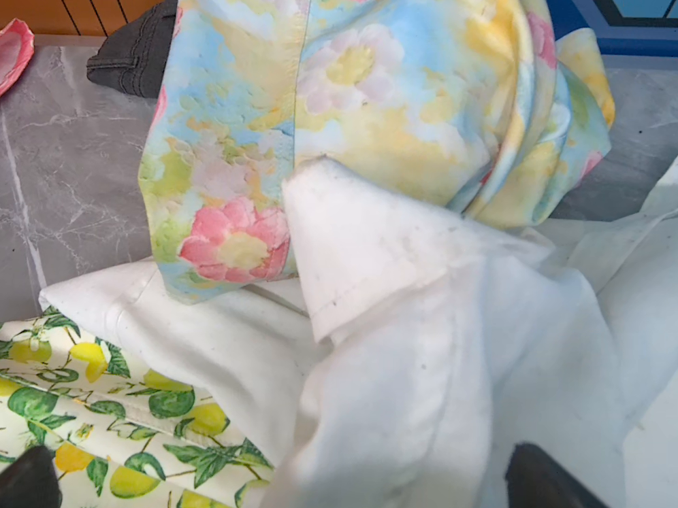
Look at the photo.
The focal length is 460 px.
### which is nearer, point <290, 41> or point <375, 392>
Point <375, 392>

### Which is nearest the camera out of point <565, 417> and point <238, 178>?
Point <565, 417>

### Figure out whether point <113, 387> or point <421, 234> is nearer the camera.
Point <421, 234>

